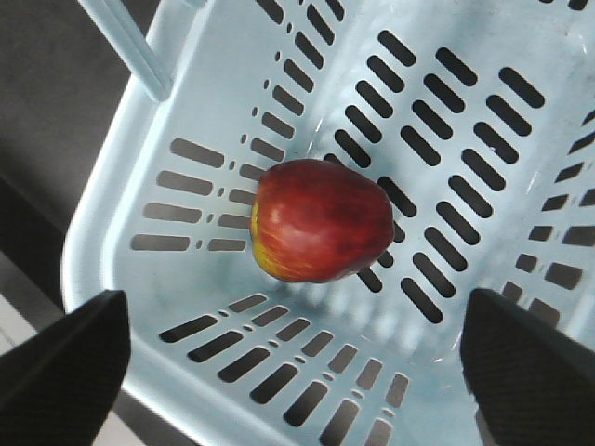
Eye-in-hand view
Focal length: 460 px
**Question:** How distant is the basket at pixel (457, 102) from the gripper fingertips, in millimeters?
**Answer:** Approximately 239 mm.

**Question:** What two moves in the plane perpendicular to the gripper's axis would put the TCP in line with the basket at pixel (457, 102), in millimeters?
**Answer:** 112 mm right, 27 mm up.

